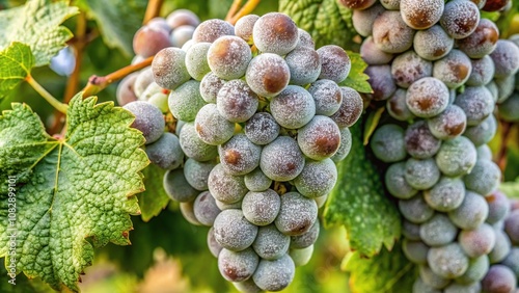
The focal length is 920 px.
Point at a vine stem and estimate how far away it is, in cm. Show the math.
Location: (47, 95)
Edge pixels: (26, 77), (65, 111)
Apparent size = sqrt((65 - 26)^2 + (111 - 77)^2) = 52 px
Actual size: about 2.1 cm
Distance = focal length * actual size / apparent size = 920 * 2.1 / 52 = 37.2 cm
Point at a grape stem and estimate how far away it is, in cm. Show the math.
Location: (112, 77)
Edge pixels: (83, 90), (153, 58)
Apparent size = sqrt((153 - 83)^2 + (90 - 58)^2) = 77 px
Actual size: about 3.0 cm
Distance = focal length * actual size / apparent size = 920 * 3.0 / 77 = 35.8 cm
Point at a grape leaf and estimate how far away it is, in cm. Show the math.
Location: (362, 202)
Edge pixels: (350, 128), (374, 255)
Apparent size = sqrt((374 - 350)^2 + (255 - 128)^2) = 129 px
Actual size: about 5.3 cm
Distance = focal length * actual size / apparent size = 920 * 5.3 / 129 = 37.8 cm
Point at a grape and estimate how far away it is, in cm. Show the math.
Location: (275, 33)
Edge pixels: (252, 29), (298, 38)
Apparent size = sqrt((298 - 252)^2 + (38 - 29)^2) = 47 px
Actual size: about 1.6 cm
Distance = focal length * actual size / apparent size = 920 * 1.6 / 47 = 31.3 cm
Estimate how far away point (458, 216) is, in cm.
37.8
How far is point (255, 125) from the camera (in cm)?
31.3
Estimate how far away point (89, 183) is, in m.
0.336
